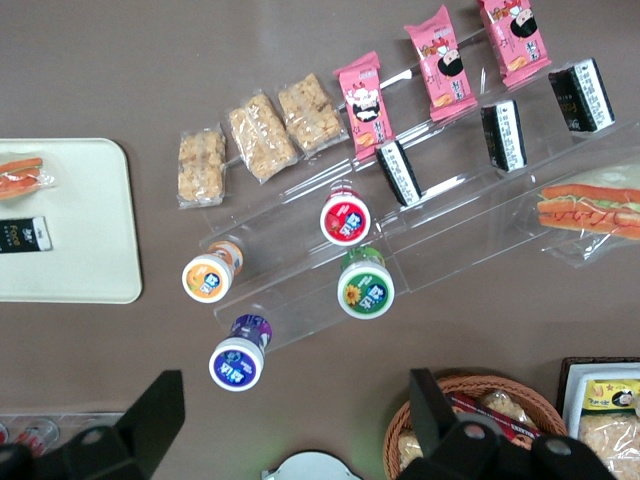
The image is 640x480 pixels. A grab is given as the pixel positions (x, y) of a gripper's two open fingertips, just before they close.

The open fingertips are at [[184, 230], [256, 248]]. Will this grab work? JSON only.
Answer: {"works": false, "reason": "misses"}

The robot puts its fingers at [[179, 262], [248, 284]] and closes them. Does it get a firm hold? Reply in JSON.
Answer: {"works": true}

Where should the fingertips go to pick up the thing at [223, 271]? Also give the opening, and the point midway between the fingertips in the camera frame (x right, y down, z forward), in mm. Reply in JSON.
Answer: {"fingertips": [[191, 250], [236, 294]], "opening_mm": 76, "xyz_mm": [-135, 39, 473]}

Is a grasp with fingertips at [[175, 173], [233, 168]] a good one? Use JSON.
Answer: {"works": true}

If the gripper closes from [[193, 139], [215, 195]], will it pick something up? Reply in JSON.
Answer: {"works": false, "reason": "finger_hits_object"}

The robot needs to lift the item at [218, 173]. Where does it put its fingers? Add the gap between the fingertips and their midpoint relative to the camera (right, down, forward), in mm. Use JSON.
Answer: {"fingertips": [[176, 169], [232, 166]], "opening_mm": 84, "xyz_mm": [-174, -105, 558]}

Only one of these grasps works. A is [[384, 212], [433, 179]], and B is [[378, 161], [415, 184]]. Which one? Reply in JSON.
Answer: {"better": "A", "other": "too_narrow"}

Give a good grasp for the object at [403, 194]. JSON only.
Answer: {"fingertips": [[376, 182], [416, 163]]}

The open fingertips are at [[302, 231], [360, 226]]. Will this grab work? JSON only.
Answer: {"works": false, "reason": "finger_hits_object"}

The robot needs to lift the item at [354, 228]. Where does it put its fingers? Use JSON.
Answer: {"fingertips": [[314, 216], [377, 217]]}

